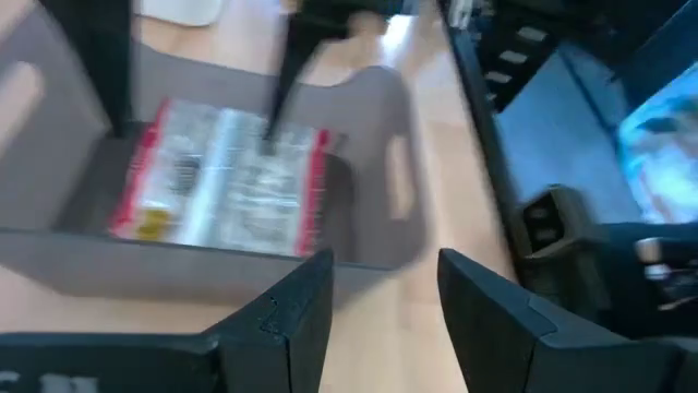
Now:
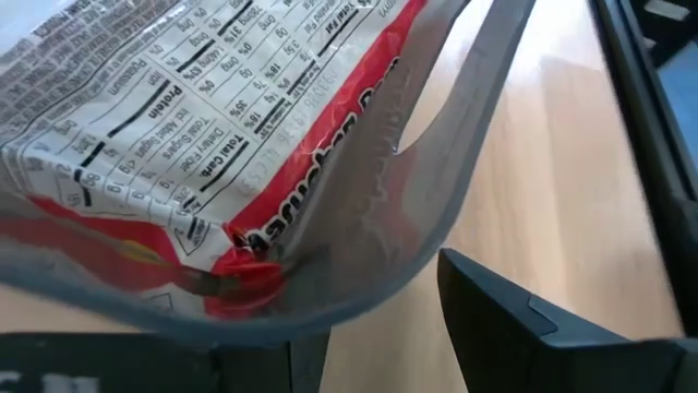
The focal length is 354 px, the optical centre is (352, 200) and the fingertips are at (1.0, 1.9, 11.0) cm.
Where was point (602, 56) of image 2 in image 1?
[468, 112]
